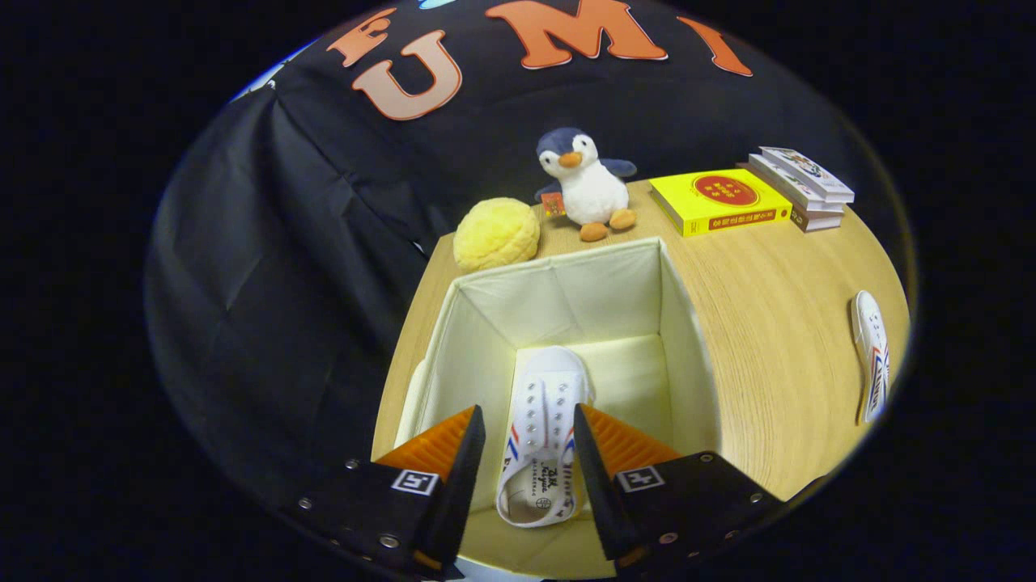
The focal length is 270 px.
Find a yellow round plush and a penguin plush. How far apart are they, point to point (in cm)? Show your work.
Yellow round plush: at (494, 234), depth ≈ 42.1 cm
Penguin plush: at (585, 187), depth ≈ 40.4 cm
Offset across the image ≈ 17.8 cm
Depth offset = 42.1 − 40.4 = 1.7 cm
Straight-line distance = √(offset across the image² + depth offset²) = √(17.8² + 1.7²) = 17.9 cm
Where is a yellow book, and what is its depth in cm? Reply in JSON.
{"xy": [721, 200], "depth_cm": 35.5}
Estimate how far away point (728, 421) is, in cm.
19.5
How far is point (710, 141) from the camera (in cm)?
45.2
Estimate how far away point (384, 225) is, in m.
0.80
